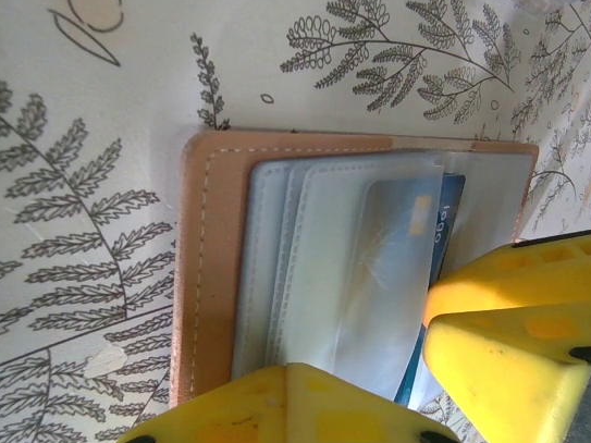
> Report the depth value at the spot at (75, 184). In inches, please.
That's 2.5 inches.
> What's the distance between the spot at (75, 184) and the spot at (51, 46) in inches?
My estimate is 0.8 inches.
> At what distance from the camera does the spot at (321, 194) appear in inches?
I'd say 3.5 inches.
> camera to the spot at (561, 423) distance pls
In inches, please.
Somewhere near 3.5 inches.
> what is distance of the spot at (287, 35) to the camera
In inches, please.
It's about 3.2 inches away.
